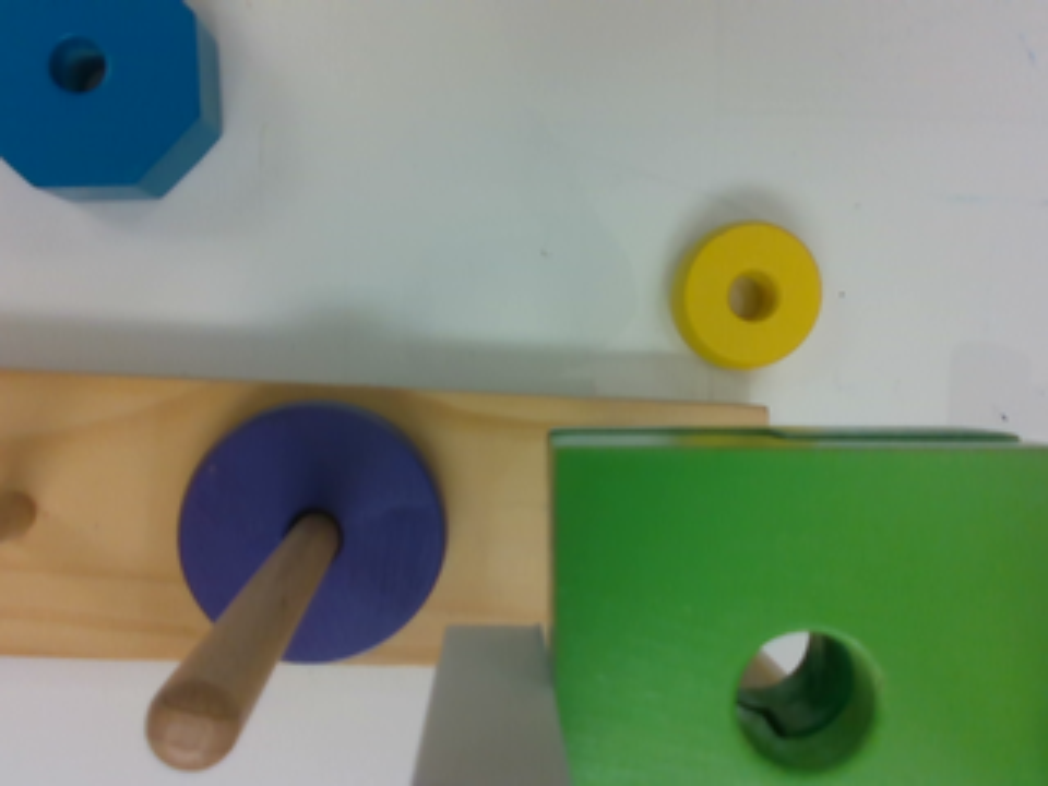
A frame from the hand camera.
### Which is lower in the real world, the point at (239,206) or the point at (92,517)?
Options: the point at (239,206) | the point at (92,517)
the point at (239,206)

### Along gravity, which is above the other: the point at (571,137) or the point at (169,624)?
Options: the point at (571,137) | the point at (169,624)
the point at (169,624)

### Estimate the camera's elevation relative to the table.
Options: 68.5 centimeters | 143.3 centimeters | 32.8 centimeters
32.8 centimeters

